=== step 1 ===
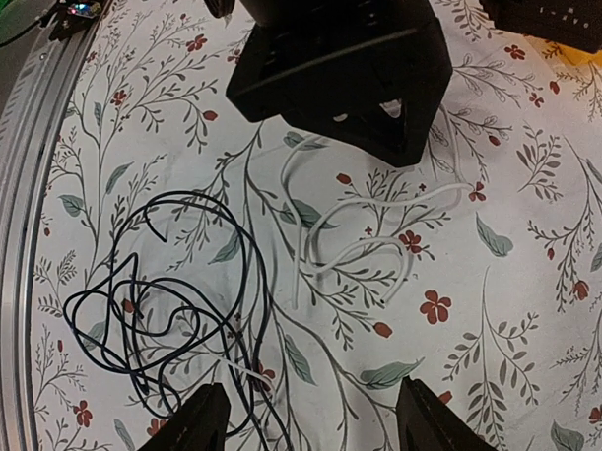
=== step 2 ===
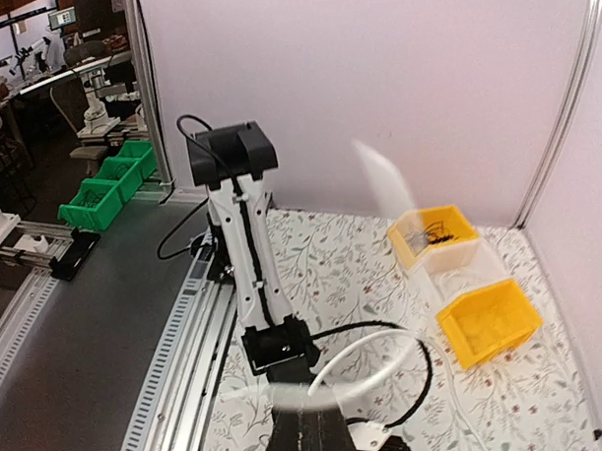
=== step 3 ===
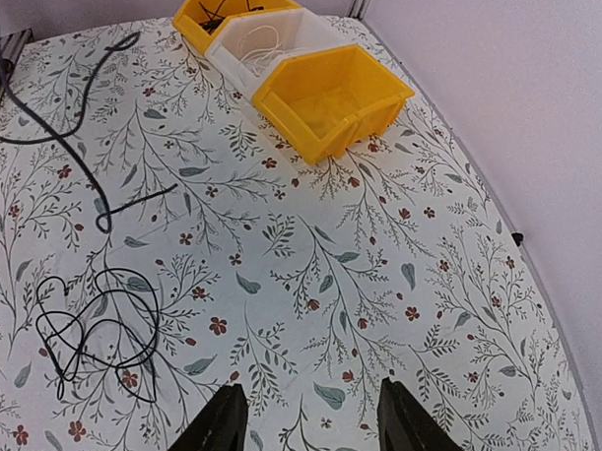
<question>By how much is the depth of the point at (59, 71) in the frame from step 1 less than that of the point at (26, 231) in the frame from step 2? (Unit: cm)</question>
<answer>50.4 cm.</answer>
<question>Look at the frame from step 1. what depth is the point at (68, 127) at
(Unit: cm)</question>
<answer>23.6 cm.</answer>
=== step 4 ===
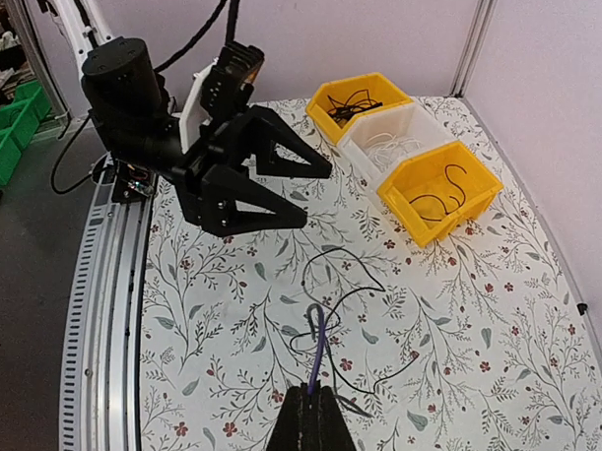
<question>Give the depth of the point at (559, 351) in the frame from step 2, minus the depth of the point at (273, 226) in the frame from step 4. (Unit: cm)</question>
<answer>25.8 cm.</answer>
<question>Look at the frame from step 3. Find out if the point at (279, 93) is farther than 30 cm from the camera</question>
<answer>Yes.</answer>
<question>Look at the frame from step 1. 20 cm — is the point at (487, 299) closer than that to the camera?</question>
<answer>Yes.</answer>
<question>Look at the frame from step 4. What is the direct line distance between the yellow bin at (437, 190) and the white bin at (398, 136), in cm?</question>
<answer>14.5 cm.</answer>
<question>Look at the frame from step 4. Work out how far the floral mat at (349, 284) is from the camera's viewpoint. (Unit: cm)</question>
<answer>46.8 cm.</answer>
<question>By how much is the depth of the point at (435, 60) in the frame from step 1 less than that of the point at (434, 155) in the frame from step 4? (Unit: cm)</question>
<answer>43.7 cm.</answer>
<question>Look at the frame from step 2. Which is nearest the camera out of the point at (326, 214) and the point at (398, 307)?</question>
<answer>The point at (398, 307).</answer>
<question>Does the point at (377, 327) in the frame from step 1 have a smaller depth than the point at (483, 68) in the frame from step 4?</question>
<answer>Yes.</answer>
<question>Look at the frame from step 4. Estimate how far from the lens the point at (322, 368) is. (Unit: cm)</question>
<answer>40.0 cm.</answer>
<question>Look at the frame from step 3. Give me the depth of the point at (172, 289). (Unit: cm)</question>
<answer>29.4 cm.</answer>
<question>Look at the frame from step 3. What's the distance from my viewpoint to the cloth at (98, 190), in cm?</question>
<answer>32.3 cm.</answer>
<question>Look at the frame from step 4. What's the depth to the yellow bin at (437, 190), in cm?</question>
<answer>56.4 cm.</answer>
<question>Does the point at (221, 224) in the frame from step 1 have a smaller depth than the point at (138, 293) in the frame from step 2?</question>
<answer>Yes.</answer>
